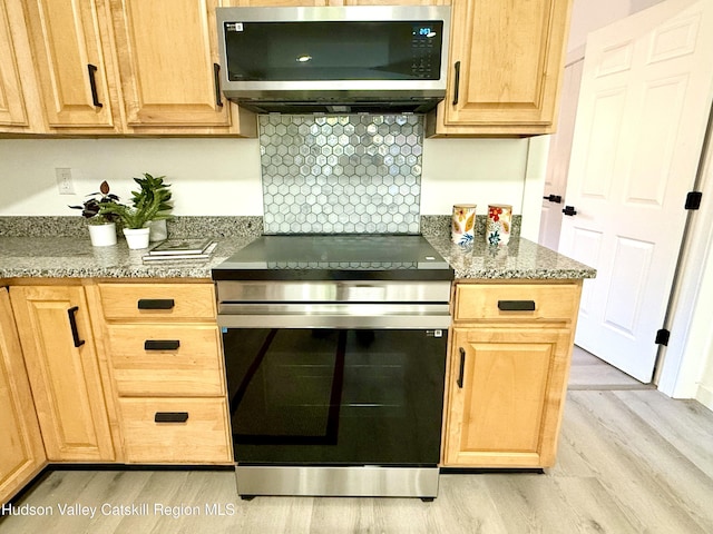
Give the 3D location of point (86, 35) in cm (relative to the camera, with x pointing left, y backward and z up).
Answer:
(98, -140, 84)

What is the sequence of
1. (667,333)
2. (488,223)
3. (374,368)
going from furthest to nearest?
(667,333) → (488,223) → (374,368)

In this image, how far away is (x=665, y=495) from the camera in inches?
59.1

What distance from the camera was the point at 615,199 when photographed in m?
2.33

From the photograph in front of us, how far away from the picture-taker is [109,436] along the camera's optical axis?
1485 mm

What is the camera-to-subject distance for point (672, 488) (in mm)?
1533

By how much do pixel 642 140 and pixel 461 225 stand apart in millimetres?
1336

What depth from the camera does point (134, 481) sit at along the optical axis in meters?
1.58

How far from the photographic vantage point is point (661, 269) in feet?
6.82

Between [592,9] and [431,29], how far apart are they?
211 cm

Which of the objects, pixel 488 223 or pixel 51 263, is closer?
pixel 51 263

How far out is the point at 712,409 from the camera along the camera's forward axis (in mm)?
2020

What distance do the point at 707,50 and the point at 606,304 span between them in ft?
4.66

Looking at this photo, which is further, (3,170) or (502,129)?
(3,170)

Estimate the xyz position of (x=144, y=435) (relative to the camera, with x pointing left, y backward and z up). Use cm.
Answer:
(81, -148, -65)

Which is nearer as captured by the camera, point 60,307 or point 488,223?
point 60,307

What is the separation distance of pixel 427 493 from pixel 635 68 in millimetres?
2456

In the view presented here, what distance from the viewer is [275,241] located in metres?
1.72

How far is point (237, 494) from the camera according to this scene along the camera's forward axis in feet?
4.96

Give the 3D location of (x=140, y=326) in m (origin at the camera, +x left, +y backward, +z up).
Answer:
(0.76, -1.37, -0.21)

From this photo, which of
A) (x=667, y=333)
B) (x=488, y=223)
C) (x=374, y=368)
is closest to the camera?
(x=374, y=368)

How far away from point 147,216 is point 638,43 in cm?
269

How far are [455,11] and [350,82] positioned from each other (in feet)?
1.50
